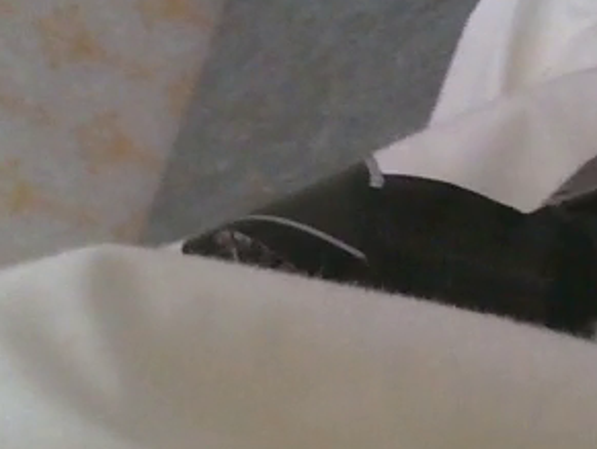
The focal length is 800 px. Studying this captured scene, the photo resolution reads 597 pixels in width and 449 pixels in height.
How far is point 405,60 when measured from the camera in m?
0.451

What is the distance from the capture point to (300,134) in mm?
524

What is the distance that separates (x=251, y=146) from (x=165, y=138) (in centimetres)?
23.2

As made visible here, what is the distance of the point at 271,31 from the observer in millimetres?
617

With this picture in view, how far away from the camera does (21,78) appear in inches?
28.60

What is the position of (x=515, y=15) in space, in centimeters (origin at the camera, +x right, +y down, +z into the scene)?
(9.2, -8.9, 33.5)

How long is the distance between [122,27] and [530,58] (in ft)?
1.693

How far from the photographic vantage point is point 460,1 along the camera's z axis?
42.6 cm

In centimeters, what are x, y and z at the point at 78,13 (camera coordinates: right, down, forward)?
(-18.7, -18.2, 74.4)

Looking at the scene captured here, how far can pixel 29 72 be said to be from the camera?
72.9cm

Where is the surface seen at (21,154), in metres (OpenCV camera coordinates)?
(-0.233, -0.058, 0.731)

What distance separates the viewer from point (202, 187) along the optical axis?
0.626 metres

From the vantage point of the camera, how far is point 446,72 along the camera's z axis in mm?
414

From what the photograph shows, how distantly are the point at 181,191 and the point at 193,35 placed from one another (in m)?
0.207

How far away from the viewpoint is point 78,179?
2.477 feet
